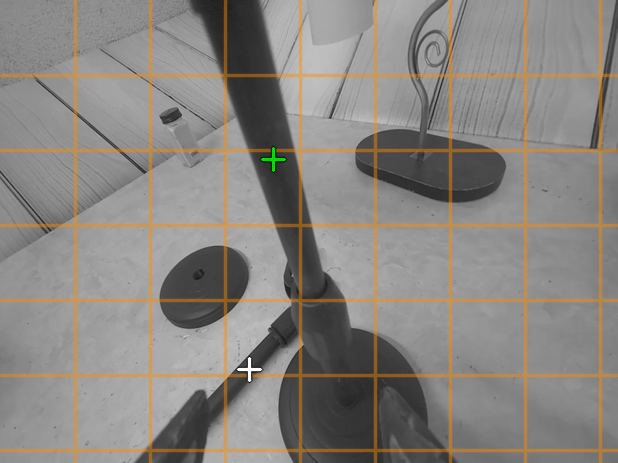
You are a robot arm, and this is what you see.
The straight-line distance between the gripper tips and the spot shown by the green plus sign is 77 mm.
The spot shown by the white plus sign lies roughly 155 mm from the fingertips.
